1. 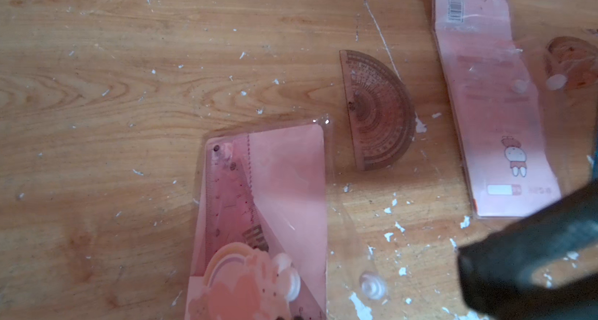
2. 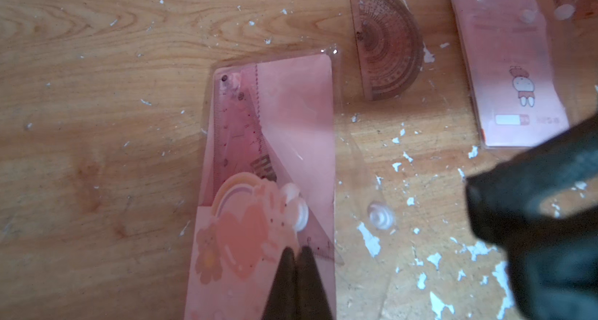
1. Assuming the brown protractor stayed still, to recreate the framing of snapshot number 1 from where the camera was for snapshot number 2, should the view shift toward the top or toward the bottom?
Toward the top.
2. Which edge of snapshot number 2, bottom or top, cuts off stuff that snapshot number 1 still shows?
Top.
